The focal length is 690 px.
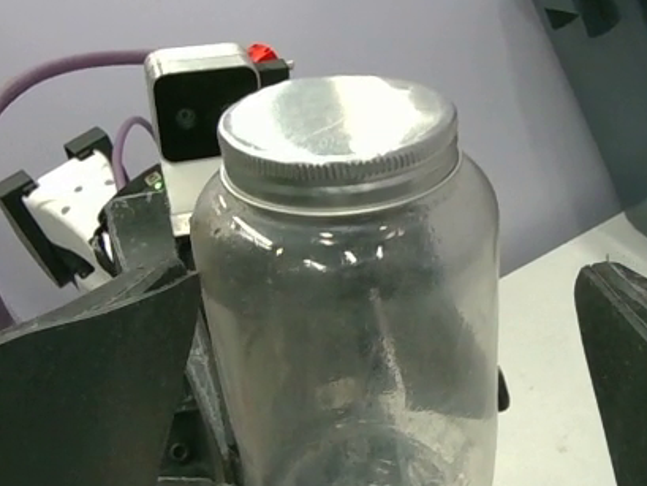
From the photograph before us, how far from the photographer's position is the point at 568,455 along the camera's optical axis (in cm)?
59.0

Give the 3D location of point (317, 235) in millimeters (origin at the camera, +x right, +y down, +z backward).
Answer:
(-1, -2, -129)

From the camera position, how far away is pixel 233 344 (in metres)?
0.15

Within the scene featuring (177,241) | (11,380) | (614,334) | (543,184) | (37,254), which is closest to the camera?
(11,380)

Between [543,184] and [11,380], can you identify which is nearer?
[11,380]

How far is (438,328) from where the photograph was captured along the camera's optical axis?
0.455 ft

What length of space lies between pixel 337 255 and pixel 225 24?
647mm

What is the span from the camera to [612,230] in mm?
820

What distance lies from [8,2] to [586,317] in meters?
0.70

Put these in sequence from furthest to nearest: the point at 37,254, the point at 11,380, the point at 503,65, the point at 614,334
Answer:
the point at 503,65, the point at 37,254, the point at 614,334, the point at 11,380

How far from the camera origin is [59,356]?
0.319 ft

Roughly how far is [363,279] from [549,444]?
21.56 inches

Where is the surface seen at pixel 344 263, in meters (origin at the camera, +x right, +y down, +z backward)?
(0.004, 0.004, -0.129)

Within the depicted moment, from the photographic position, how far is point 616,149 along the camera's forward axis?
70.5 centimetres

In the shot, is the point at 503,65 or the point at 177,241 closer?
the point at 177,241

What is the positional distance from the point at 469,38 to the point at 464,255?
2.244ft

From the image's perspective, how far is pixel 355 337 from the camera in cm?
13.5

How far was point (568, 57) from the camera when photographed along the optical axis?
68.2cm

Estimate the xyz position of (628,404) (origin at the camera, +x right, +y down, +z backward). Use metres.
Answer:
(0.053, 0.028, -0.117)

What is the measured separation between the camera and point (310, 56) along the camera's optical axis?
2.454 ft

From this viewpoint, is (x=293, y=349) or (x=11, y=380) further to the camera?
(x=293, y=349)

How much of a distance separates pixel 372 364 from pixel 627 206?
0.73 meters
